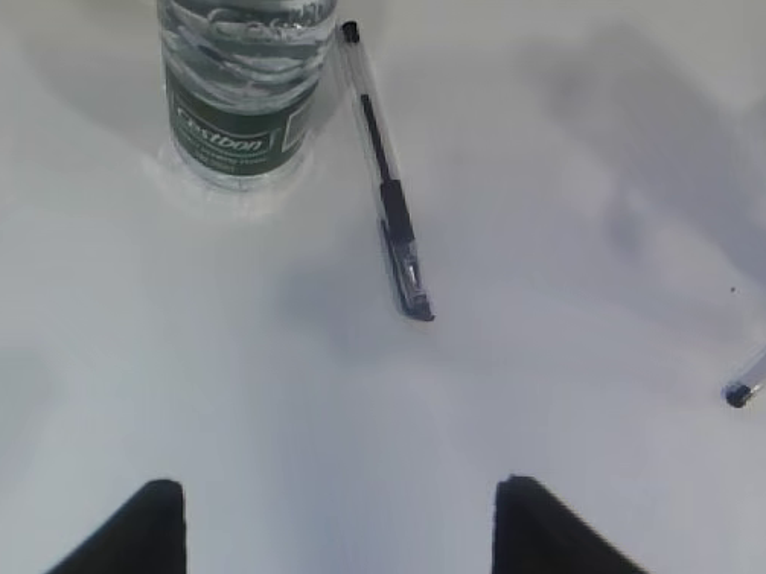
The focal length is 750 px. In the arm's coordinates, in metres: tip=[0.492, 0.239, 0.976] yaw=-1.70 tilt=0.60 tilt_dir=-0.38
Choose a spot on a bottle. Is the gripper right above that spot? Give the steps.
Bottle: at (244, 55)
Where the gripper would land: (255, 507)
Gap right in the image ≈ -0.015 m
Gap up in the image ≈ 0.144 m
Image right, in the arm's axes = (cos(yaw), sin(yaw)) = (cos(-1.70), sin(-1.70)) = (-0.129, -0.992)
Image up, in the arm's axes = (-sin(yaw), cos(yaw)) = (0.992, -0.129)
Move = gap right · image right + gap up · image up = -0.015 · (-0.129, -0.992) + 0.144 · (0.992, -0.129) = (0.145, -0.004) m
Goal = tip + move = (0.492, 0.239) + (0.145, -0.004) = (0.637, 0.235) m
Length of the move = √(0.145² + (-0.004)²) = 0.145 m
Lined up (within 0.02 m)? 0.145 ≥ 0.02, so no
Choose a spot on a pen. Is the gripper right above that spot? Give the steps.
Pen: at (393, 210)
Where the gripper would land: (255, 507)
Gap right in the image ≈ 0.059 m
Gap up in the image ≈ 0.135 m
Image right, in the arm's axes = (cos(yaw), sin(yaw)) = (cos(-1.70), sin(-1.70)) = (-0.129, -0.992)
Image up, in the arm's axes = (-sin(yaw), cos(yaw)) = (0.992, -0.129)
Move = gap right · image right + gap up · image up = 0.059 · (-0.129, -0.992) + 0.135 · (0.992, -0.129) = (0.126, -0.076) m
Goal = tip + move = (0.492, 0.239) + (0.126, -0.076) = (0.618, 0.163) m
Length of the move = √(0.126² + (-0.076)²) = 0.147 m
Lined up (within 0.02 m)? 0.147 ≥ 0.02, so no
